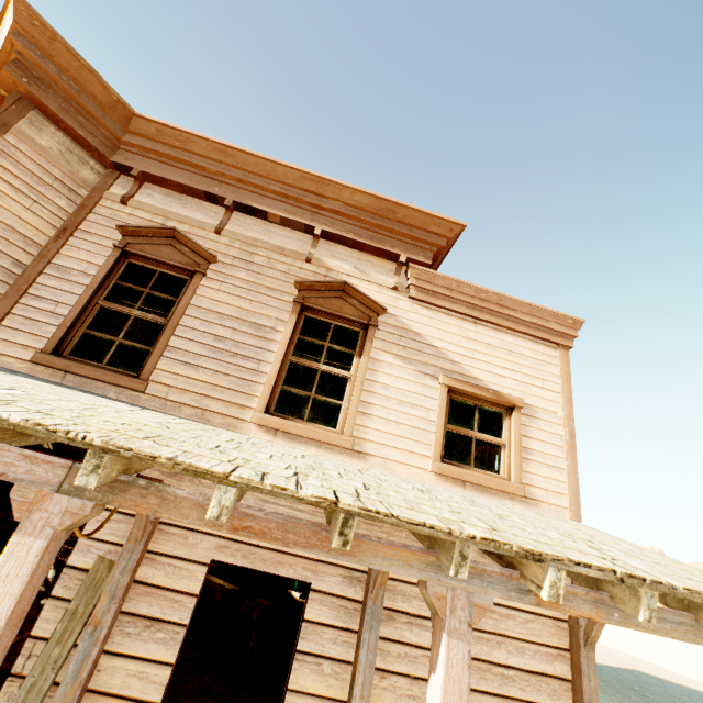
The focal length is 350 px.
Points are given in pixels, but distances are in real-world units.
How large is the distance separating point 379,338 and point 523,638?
12.7ft

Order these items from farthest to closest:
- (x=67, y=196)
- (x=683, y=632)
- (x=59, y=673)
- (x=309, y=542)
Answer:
(x=67, y=196) > (x=59, y=673) > (x=683, y=632) > (x=309, y=542)

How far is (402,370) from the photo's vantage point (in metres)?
4.96

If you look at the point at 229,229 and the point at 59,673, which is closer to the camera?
the point at 59,673

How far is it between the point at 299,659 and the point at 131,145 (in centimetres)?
696

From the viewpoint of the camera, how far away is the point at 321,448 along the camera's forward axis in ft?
14.1

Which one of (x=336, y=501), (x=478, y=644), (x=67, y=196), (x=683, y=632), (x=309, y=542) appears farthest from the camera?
(x=67, y=196)

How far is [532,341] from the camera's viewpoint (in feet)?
18.6

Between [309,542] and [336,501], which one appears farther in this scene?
[309,542]

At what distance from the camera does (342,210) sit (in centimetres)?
551

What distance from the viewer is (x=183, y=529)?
12.0 ft

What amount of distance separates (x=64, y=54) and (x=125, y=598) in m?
6.55

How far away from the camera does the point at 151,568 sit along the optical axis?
3.48m

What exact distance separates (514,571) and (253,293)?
4.29 meters

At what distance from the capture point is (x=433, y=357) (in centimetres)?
515

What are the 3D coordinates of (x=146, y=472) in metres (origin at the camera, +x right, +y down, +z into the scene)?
(-2.22, 1.32, 3.81)

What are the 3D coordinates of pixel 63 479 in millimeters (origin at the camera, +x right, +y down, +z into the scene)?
(-1639, 727, 1998)

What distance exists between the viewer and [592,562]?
2119 millimetres

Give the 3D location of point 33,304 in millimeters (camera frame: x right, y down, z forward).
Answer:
(-3901, -573, 4312)

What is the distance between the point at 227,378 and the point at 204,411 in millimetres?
479

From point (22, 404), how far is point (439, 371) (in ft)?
14.4

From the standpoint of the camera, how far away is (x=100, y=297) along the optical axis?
459 centimetres

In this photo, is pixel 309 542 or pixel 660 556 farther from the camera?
pixel 660 556
